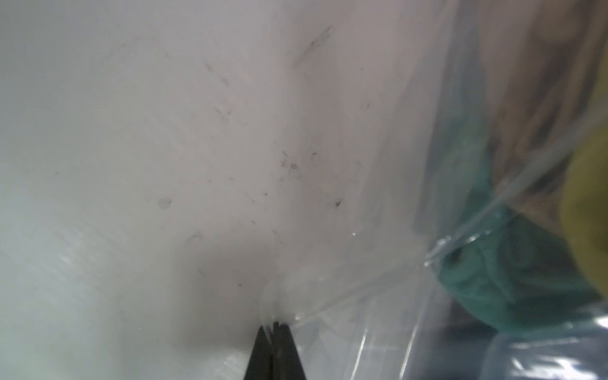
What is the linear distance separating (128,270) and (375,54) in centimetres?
10.4

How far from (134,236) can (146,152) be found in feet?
0.08

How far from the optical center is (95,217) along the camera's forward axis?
7.0 cm

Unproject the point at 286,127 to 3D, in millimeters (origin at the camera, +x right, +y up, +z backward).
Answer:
(-6, 19, -86)

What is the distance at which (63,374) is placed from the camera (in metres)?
0.07

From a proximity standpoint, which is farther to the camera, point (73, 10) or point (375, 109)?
point (375, 109)

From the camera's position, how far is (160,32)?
0.228 ft

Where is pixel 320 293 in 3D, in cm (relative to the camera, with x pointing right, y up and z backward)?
(0.6, -3.7, -10.0)

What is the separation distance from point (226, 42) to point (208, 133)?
2.6cm

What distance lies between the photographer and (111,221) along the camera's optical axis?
0.234 feet

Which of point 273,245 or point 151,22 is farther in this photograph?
point 273,245

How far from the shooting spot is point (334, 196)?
9.5 centimetres

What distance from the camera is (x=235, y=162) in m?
0.08

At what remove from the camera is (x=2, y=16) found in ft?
0.19

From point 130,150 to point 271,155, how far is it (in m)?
0.04

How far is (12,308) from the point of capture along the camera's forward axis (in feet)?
0.21

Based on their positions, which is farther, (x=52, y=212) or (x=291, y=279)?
(x=291, y=279)

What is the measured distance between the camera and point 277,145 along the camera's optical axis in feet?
0.28

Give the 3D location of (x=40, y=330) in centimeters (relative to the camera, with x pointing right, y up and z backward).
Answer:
(-7.7, -3.9, -6.8)

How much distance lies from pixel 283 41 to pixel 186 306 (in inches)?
3.42

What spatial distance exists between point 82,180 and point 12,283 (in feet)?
0.11
